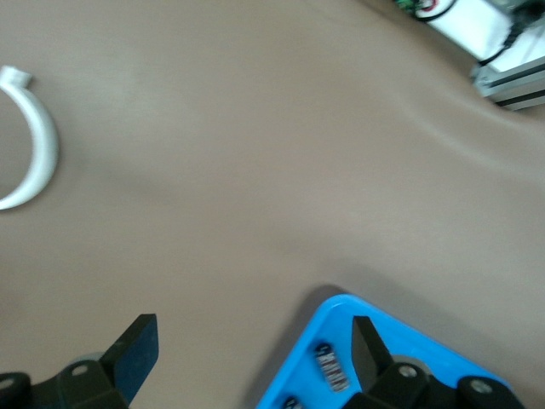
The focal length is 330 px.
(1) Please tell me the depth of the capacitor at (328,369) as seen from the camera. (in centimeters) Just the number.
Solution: 44.3
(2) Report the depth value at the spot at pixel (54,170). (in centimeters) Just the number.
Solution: 40.8
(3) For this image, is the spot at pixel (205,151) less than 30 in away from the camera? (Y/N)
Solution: Y
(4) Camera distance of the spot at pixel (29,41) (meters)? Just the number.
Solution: 0.390
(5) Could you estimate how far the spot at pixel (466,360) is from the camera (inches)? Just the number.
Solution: 18.1
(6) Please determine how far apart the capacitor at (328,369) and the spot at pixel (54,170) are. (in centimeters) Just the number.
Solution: 43.7
